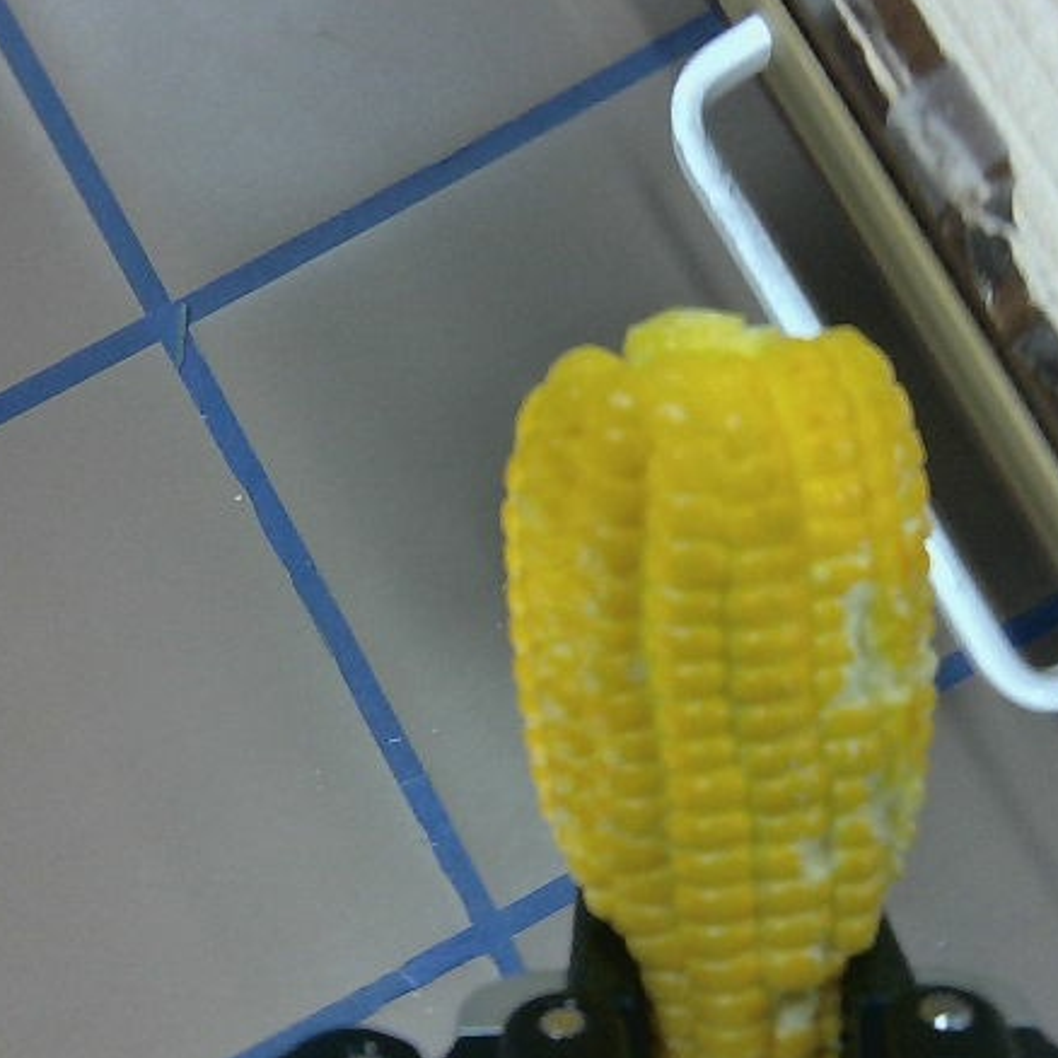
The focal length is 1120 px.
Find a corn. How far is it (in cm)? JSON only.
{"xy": [713, 510], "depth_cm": 11.3}
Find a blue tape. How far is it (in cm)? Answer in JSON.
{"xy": [54, 107], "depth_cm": 39.4}
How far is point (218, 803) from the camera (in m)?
0.382
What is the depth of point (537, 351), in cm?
39.6
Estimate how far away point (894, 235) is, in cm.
23.9
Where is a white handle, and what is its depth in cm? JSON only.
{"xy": [735, 56], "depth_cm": 24.4}
